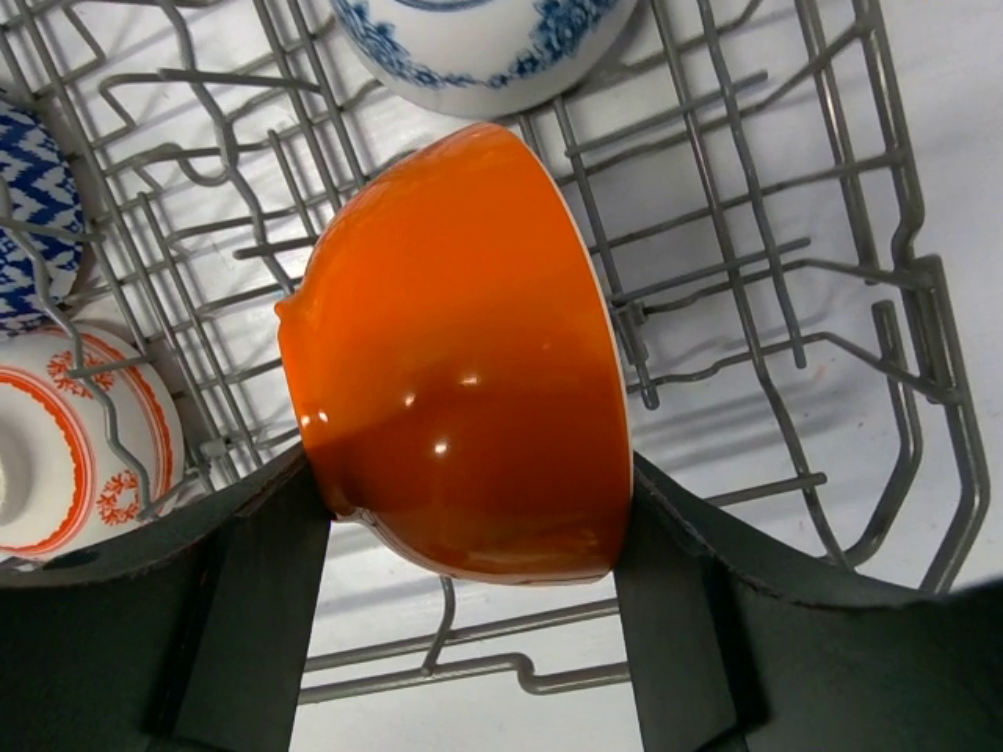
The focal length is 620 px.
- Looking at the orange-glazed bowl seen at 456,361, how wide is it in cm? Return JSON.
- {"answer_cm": 6.3}
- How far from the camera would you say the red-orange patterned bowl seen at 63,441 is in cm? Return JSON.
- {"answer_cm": 24.8}
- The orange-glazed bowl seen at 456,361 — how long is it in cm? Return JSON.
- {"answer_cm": 8.8}
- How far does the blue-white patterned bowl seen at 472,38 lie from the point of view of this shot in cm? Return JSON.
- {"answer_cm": 18.6}
